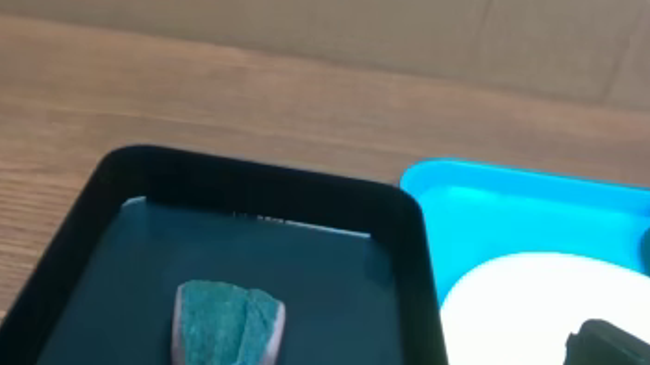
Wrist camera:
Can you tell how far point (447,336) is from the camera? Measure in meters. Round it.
~0.30 meters

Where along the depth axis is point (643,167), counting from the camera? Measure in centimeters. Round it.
~53 centimeters

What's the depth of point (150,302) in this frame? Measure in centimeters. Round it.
~31 centimeters

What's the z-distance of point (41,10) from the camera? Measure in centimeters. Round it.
~60 centimeters

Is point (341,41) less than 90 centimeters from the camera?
yes

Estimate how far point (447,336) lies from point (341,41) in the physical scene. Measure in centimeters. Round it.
~38 centimeters

